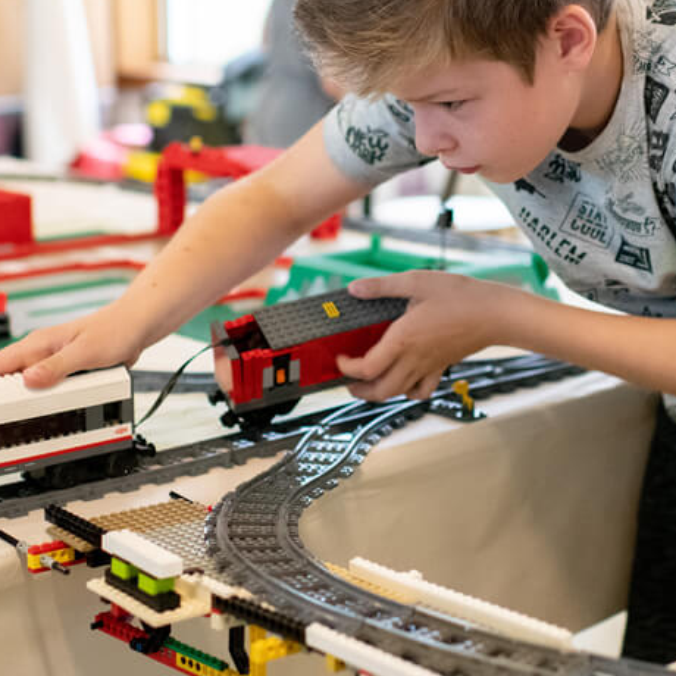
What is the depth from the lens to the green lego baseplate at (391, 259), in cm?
185.2
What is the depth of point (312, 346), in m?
1.339
